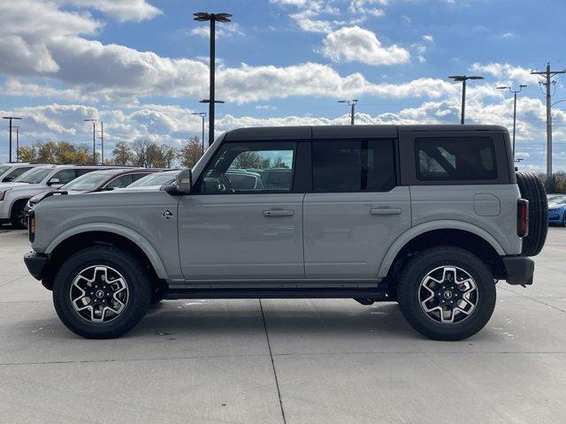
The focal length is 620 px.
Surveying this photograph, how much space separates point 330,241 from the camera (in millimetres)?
5539

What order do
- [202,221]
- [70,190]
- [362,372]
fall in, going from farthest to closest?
1. [70,190]
2. [202,221]
3. [362,372]

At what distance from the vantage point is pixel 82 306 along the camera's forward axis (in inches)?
223

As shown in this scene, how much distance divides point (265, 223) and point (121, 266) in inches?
53.6

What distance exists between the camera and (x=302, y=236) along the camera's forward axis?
5.54m

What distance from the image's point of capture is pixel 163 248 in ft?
18.4

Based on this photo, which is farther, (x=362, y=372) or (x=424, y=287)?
(x=424, y=287)

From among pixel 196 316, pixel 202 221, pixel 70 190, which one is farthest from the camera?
pixel 70 190

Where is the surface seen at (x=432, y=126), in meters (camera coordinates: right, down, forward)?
(1.39, -0.79, 5.75)

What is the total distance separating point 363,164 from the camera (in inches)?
223

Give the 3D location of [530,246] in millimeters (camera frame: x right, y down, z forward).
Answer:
(2360, 325, 5906)

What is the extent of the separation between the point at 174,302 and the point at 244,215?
2.52m

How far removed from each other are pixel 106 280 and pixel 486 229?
3.46 meters

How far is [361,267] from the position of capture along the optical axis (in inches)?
220

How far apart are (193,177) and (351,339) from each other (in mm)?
2090

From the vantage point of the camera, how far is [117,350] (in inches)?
211

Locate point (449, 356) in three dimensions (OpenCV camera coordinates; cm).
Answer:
(139, 121, 516)

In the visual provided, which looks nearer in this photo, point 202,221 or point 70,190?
point 202,221

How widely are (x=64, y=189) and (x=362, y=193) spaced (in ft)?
35.0

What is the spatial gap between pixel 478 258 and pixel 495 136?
3.68 feet

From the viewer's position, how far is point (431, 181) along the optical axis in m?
5.62

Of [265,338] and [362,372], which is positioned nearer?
[362,372]

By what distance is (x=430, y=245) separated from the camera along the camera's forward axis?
228 inches
